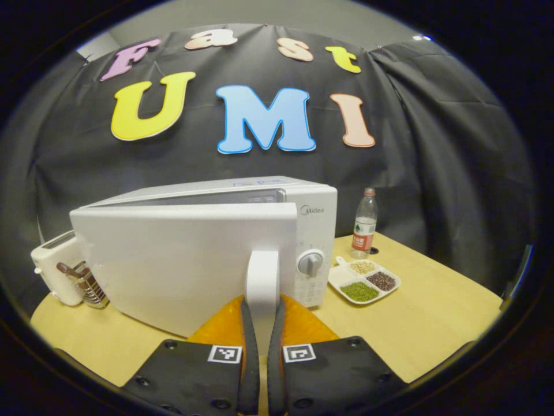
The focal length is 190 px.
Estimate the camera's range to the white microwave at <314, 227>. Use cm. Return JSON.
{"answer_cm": 25.9}
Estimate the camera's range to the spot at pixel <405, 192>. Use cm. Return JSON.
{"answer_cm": 79.0}
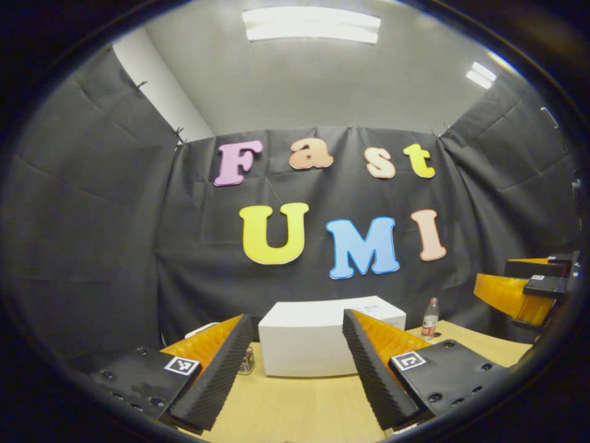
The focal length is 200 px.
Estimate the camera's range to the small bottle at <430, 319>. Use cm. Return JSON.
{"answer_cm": 56.8}
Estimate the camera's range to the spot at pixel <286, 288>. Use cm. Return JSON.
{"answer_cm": 87.1}
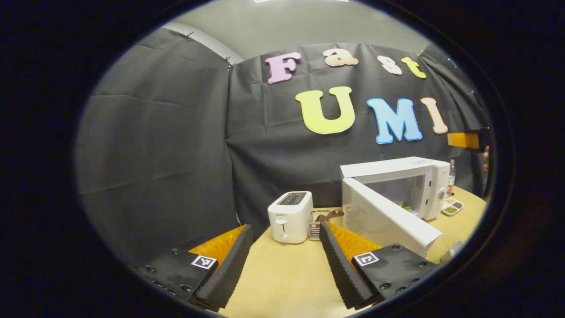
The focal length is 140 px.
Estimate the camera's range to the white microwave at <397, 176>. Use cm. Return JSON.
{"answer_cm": 34.4}
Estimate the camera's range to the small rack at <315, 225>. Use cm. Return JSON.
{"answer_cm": 45.6}
